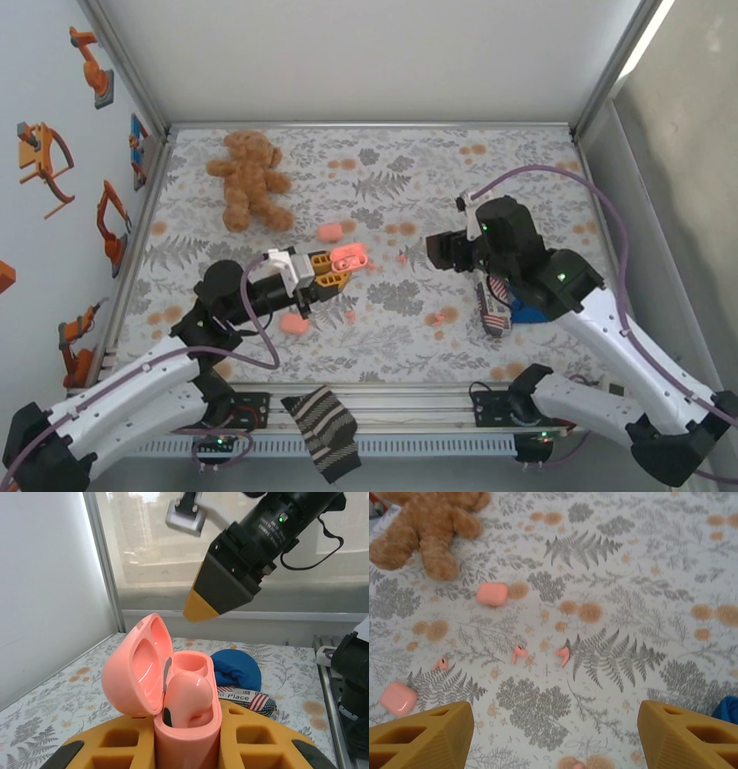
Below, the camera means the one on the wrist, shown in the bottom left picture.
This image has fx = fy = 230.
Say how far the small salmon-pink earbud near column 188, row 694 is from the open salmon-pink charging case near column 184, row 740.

1.3 cm

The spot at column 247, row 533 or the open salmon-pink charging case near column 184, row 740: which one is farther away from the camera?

the spot at column 247, row 533

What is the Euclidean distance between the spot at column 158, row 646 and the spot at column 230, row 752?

5.0 cm

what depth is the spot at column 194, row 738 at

6.1 cm

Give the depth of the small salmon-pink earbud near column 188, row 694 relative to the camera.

6.8 cm

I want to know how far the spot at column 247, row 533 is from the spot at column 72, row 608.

73.3 cm

